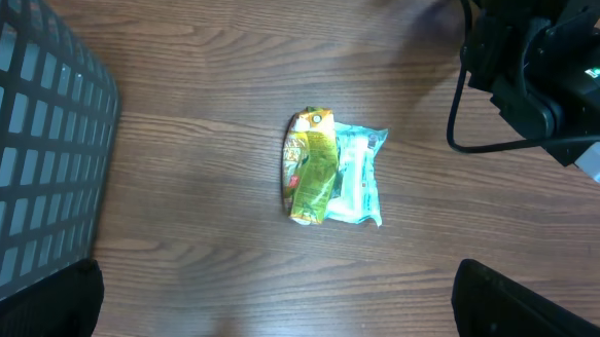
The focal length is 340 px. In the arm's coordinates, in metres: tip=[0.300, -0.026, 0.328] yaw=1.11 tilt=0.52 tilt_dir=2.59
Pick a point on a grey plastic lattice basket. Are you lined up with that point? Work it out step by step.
Grey plastic lattice basket: pixel (31, 99)
Where the gripper would land: (256, 202)
Error right in the picture ≈ -0.159 m
Error up in the picture ≈ 0.083 m
Picture right, in the arm's axes = (cos(yaw), sin(yaw)) = (cos(1.11), sin(1.11)) = (0.445, 0.896)
Picture up, in the arm's axes = (-sin(yaw), cos(yaw)) = (-0.896, 0.445)
Move = error right × picture right + error up × picture up = -0.159 × (0.445, 0.896) + 0.083 × (-0.896, 0.445) = (-0.145, -0.106) m
Target = tip + move = (0.300, -0.026) + (-0.145, -0.106) = (0.155, -0.132) m
Length of the move = √((-0.145)² + (-0.106)²) = 0.180 m
Lined up (within 0.02 m)? 0.180 ≥ 0.02, so no
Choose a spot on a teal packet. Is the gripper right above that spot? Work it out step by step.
Teal packet: pixel (354, 204)
Where the gripper would land: (256, 202)
Error right in the picture ≈ 0.116 m
Error up in the picture ≈ 0.000 m
Picture right, in the arm's axes = (cos(yaw), sin(yaw)) = (cos(1.11), sin(1.11)) = (0.445, 0.896)
Picture up, in the arm's axes = (-sin(yaw), cos(yaw)) = (-0.896, 0.445)
Move = error right × picture right + error up × picture up = 0.116 × (0.445, 0.896) + 0.000 × (-0.896, 0.445) = (0.052, 0.104) m
Target = tip + move = (0.300, -0.026) + (0.052, 0.104) = (0.352, 0.078) m
Length of the move = √(0.052² + 0.104²) = 0.116 m
Lined up (within 0.02 m)? 0.116 ≥ 0.02, so no
